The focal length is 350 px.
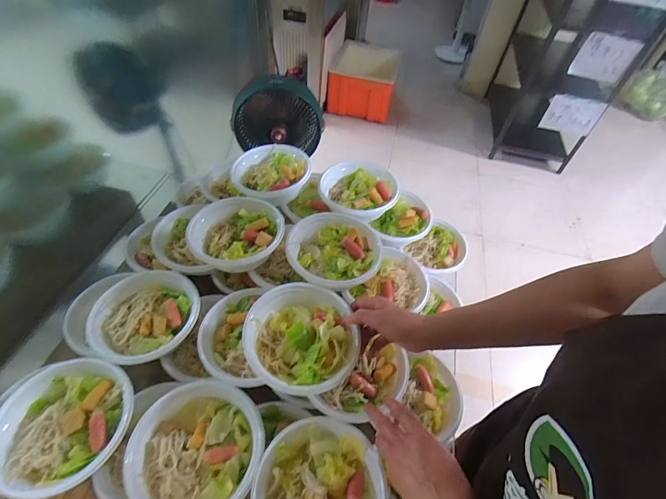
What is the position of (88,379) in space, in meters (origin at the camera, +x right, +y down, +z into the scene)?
(-0.350, 0.186, 0.497)

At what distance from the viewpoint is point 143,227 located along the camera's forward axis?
743 mm

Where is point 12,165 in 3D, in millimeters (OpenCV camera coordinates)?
(-673, -178, 728)

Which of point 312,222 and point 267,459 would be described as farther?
point 312,222

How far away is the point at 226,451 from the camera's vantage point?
1.500ft

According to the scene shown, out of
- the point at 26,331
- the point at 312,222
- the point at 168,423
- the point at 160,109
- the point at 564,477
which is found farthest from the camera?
the point at 160,109

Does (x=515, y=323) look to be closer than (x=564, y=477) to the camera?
No

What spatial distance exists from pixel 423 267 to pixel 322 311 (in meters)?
0.31

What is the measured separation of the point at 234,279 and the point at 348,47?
1.92 m

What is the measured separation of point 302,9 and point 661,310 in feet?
6.47

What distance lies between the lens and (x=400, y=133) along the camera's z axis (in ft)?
7.62

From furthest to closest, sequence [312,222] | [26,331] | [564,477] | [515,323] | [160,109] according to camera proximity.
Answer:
[160,109] > [26,331] > [312,222] > [515,323] > [564,477]

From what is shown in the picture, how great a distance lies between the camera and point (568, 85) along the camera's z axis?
202.6cm

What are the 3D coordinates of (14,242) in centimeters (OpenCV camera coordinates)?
(-68.3, -1.5, 74.5)

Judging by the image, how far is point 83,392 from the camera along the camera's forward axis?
1.606 feet

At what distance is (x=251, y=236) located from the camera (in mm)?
622

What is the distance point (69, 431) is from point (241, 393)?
22.3 centimetres

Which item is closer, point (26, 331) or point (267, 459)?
point (267, 459)

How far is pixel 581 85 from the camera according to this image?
203.0 cm

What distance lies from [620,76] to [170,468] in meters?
2.85

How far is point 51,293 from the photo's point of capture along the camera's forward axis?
0.79 m

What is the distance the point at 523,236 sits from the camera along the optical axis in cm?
235.9
